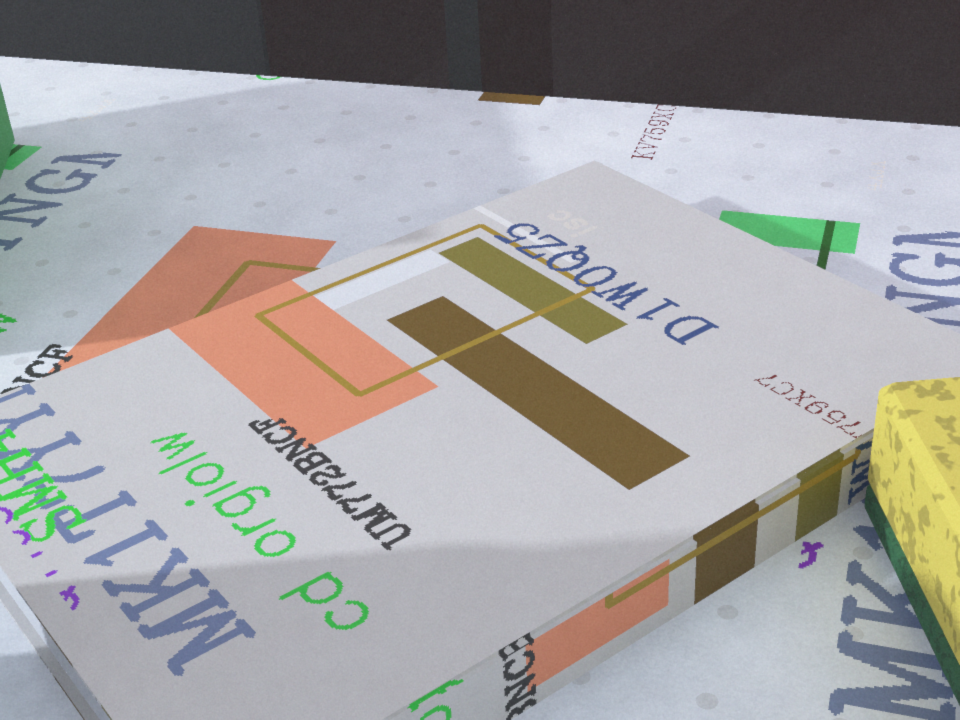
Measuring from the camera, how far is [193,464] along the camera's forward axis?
0.277m

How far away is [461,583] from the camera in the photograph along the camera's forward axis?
0.801 ft

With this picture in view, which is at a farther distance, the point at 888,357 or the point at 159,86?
the point at 159,86

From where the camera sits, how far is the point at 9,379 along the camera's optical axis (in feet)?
1.104

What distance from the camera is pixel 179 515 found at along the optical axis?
0.264 m

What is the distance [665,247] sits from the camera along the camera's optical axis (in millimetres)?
341

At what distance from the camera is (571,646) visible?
0.241 m

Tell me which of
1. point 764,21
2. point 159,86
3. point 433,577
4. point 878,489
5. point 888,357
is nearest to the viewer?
point 433,577

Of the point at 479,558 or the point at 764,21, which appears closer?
the point at 479,558

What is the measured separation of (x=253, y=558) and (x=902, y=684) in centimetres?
11.6

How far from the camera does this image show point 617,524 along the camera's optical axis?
0.837 feet

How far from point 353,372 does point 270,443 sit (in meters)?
0.029

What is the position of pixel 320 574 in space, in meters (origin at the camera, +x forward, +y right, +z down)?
(0.248, -0.028, 0.038)

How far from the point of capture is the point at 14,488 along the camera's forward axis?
0.273m

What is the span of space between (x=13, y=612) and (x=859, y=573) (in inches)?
6.34

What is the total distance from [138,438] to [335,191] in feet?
0.479

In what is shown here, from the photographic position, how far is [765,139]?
1.403 feet

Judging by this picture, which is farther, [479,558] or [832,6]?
[832,6]

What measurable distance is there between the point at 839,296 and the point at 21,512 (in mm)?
182

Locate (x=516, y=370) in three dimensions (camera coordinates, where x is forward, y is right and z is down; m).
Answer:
(0.299, 0.008, 0.002)

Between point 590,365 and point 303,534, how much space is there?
0.077m

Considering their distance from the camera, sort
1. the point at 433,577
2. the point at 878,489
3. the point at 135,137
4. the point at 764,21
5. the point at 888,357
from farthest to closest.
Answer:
the point at 764,21, the point at 135,137, the point at 888,357, the point at 878,489, the point at 433,577

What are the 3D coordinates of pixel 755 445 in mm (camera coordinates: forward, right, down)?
(273, 54, 17)
